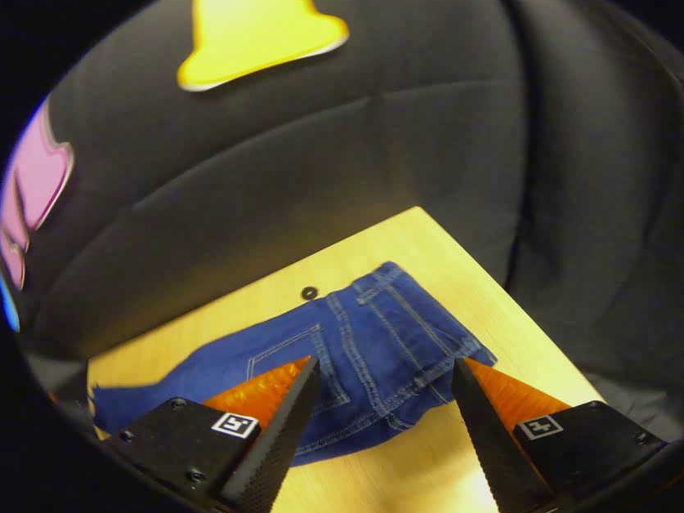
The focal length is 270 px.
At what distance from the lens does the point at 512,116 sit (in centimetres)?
25.5

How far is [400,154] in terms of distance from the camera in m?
0.270

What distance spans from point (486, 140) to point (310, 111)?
9.42 inches

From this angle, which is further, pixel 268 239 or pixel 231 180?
pixel 268 239

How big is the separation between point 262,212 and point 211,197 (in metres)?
0.062

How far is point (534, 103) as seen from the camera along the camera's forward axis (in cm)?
24.2

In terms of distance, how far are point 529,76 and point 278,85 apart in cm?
32.2

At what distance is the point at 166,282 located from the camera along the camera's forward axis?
0.297 m

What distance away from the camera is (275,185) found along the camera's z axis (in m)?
0.250

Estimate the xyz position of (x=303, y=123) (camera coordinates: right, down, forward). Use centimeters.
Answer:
(-3.8, -13.1, 20.3)

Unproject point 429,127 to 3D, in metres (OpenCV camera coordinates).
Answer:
(0.091, -0.163, 0.246)

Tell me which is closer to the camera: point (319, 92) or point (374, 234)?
point (319, 92)

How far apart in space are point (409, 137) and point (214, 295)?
14.11 inches

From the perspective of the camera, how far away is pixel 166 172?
18.6 centimetres

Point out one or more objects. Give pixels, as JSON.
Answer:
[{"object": "waist", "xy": [421, 314]}]

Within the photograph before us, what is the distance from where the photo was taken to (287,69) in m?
0.157

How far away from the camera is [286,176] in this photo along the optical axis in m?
0.246

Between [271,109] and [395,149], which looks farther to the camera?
[395,149]
